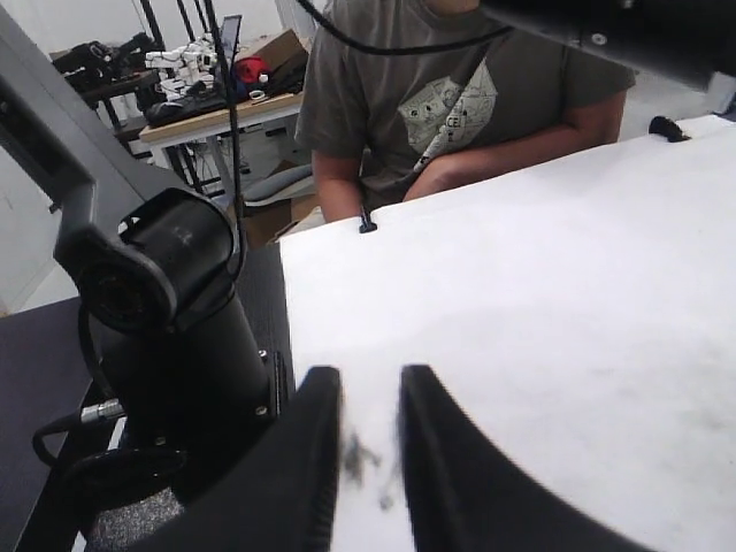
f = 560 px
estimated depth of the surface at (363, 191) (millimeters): 875
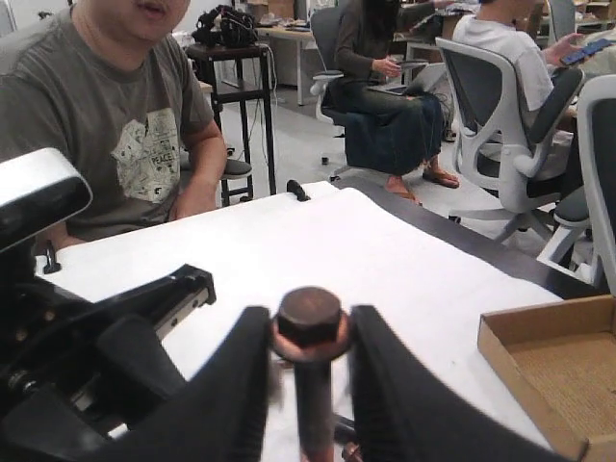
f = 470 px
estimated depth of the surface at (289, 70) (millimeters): 4684
